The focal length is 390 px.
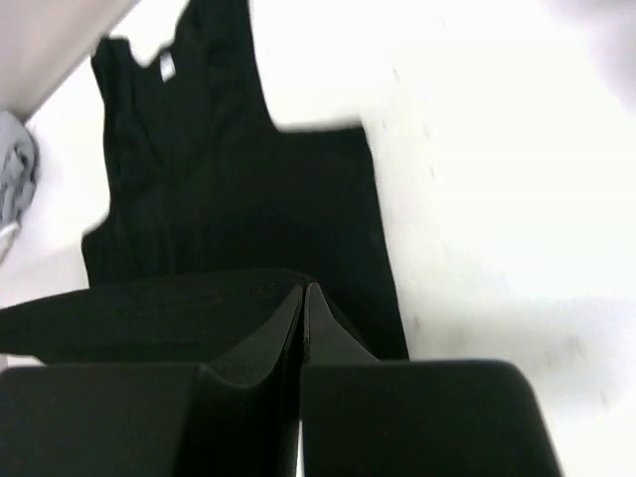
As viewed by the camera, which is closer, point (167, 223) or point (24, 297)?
point (167, 223)

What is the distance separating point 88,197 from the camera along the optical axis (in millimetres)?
515

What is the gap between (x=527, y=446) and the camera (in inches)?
1.15

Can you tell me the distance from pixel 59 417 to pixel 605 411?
0.932ft

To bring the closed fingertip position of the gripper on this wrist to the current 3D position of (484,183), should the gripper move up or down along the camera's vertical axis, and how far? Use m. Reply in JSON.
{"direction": "up", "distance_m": 0.058}

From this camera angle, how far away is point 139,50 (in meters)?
0.454

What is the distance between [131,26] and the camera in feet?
1.516

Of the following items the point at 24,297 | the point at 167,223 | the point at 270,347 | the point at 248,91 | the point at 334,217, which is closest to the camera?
the point at 270,347

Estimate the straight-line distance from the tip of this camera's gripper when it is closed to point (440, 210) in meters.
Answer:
0.160

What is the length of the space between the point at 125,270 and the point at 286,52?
314mm

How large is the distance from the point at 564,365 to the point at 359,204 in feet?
0.567

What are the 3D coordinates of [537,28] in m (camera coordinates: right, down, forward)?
(0.136, -0.134, 0.242)

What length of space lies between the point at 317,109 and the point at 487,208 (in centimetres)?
15.9

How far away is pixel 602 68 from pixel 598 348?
0.164 m

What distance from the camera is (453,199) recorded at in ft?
0.885

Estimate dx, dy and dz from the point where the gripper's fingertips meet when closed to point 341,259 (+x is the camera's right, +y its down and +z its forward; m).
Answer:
(0.022, -0.005, 0.164)

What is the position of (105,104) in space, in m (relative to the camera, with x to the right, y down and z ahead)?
(-0.269, -0.173, 0.486)

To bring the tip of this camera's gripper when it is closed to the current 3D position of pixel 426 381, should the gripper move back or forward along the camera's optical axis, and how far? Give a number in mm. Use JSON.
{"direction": "back", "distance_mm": 116}

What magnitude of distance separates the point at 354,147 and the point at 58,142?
481 millimetres

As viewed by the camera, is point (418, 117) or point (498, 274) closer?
point (498, 274)

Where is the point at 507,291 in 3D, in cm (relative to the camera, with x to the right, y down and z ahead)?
(12.2, 3.2, 25.3)

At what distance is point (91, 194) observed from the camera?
1.679 ft

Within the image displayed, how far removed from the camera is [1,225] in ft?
1.988

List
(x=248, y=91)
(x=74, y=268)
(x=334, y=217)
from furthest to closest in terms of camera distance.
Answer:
(x=74, y=268)
(x=248, y=91)
(x=334, y=217)

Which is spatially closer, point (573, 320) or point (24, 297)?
point (573, 320)

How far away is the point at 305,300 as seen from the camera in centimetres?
12.6

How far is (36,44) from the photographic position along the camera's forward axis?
0.514 metres
